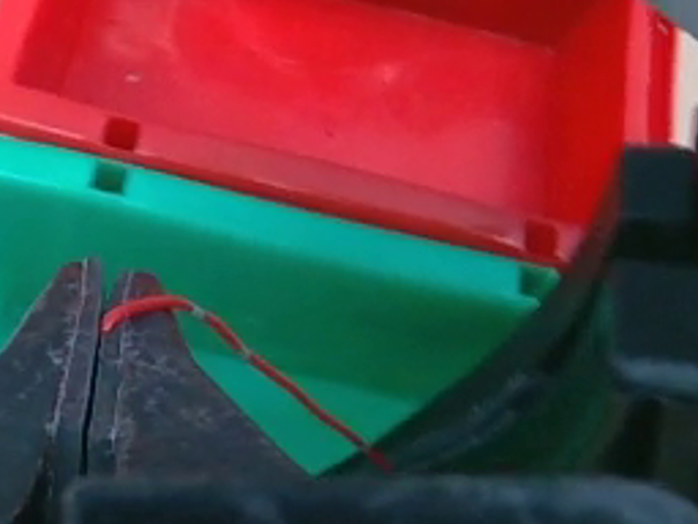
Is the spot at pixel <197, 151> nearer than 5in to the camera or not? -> no
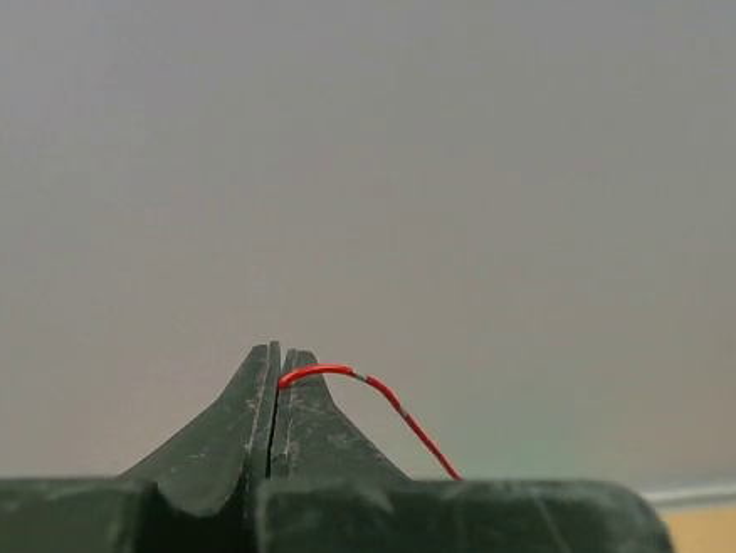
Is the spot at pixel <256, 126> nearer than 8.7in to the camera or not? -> no
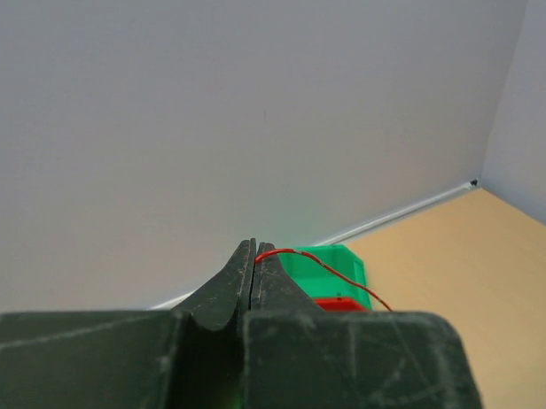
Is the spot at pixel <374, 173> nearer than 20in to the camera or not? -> no
